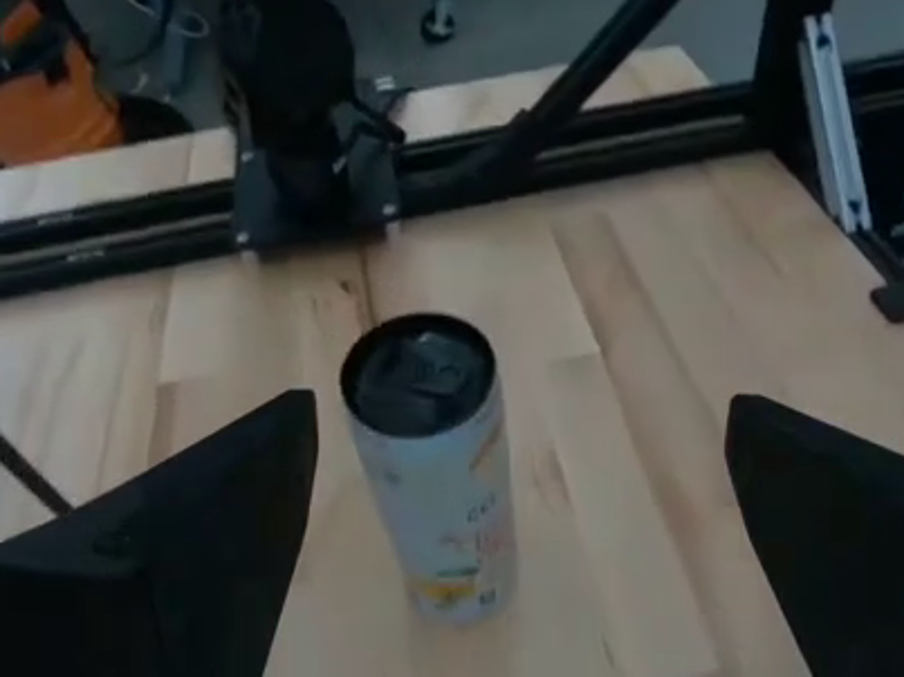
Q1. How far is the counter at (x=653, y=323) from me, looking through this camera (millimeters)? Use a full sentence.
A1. From the viewpoint of this photo, the counter at (x=653, y=323) is 459 millimeters away.

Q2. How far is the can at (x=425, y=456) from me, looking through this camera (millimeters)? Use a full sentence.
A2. From the viewpoint of this photo, the can at (x=425, y=456) is 239 millimeters away.

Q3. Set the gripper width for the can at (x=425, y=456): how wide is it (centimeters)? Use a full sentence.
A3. A grasp on the can at (x=425, y=456) requires a jaw opening of about 5.1 centimeters.

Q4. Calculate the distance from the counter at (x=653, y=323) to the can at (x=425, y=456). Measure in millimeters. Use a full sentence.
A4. The vector from the counter at (x=653, y=323) to the can at (x=425, y=456) has a length of 259 millimeters.

